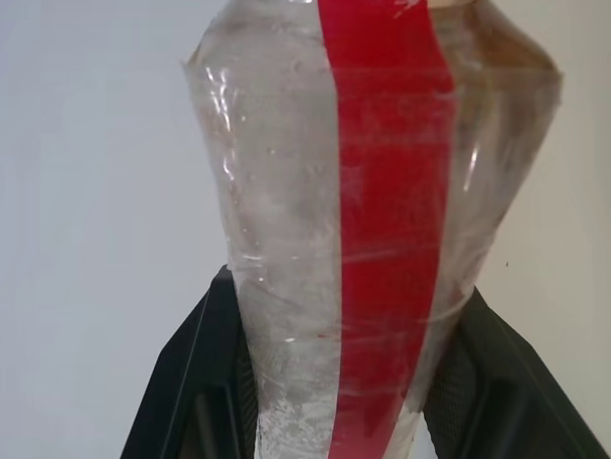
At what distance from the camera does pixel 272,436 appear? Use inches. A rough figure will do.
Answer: 3 inches.
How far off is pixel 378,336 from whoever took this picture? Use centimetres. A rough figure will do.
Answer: 6 centimetres.
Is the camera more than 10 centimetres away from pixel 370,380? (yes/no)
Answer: No.
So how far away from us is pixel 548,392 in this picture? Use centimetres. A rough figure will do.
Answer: 7 centimetres.
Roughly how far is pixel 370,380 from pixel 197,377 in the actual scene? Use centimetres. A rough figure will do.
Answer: 3 centimetres.
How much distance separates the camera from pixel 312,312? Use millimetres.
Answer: 64 millimetres.
